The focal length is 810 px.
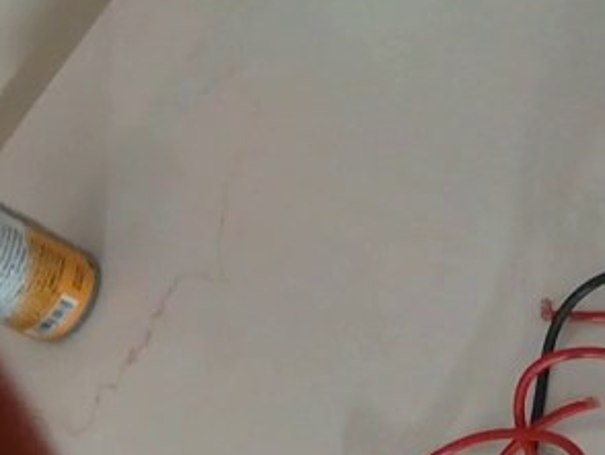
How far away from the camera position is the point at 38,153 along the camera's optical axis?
0.464 metres

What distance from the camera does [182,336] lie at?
1.125 ft

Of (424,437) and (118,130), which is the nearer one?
(424,437)

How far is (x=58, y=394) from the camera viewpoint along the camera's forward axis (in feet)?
1.211

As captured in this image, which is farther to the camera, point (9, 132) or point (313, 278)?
point (9, 132)

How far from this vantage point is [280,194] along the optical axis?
34.8 cm

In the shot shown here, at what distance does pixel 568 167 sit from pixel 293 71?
0.141 meters

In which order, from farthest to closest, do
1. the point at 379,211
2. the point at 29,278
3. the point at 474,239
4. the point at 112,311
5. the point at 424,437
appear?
the point at 112,311 → the point at 29,278 → the point at 379,211 → the point at 474,239 → the point at 424,437

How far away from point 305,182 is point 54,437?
16.4cm

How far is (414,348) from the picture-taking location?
11.19 inches

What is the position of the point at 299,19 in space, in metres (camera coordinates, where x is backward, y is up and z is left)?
(-0.388, 0.097, 0.002)

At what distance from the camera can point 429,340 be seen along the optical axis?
0.283 m

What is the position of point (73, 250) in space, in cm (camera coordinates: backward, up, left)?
(-37.6, -1.1, 10.9)

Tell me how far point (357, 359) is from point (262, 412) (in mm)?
43

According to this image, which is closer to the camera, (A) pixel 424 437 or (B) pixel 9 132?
(A) pixel 424 437

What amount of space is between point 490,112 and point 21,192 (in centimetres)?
27.3

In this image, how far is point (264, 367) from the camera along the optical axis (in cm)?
31.4

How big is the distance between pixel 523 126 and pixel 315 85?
10.0 centimetres

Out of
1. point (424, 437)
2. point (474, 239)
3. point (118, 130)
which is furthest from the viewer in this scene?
point (118, 130)

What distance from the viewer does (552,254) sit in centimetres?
27.4

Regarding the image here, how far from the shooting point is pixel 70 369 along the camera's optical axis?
0.372m

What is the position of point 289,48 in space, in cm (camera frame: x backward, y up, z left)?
(-38.4, 8.3, 0.7)

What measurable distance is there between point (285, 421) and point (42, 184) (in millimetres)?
227
